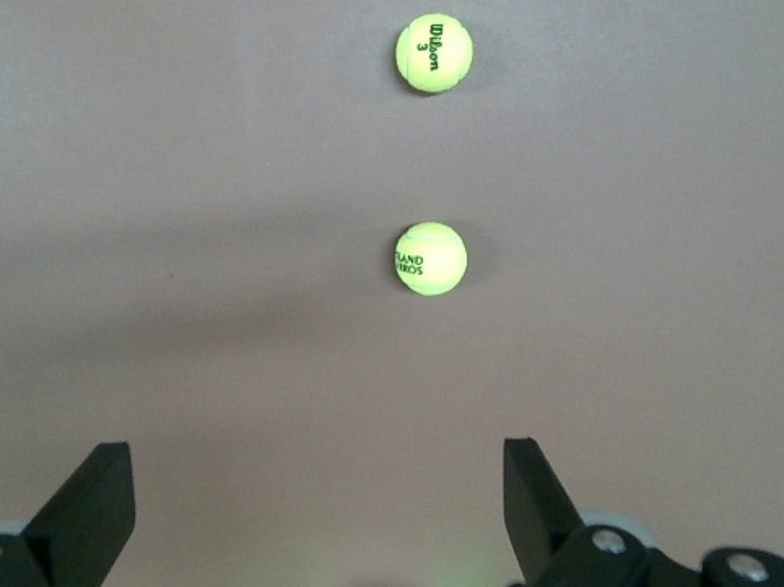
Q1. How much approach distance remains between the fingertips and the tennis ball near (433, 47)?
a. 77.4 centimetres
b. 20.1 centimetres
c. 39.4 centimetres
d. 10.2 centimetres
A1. c.

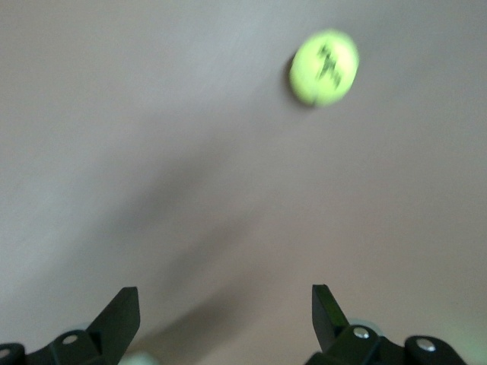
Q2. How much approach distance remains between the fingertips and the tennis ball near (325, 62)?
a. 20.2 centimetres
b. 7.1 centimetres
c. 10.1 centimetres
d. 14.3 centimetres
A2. d.

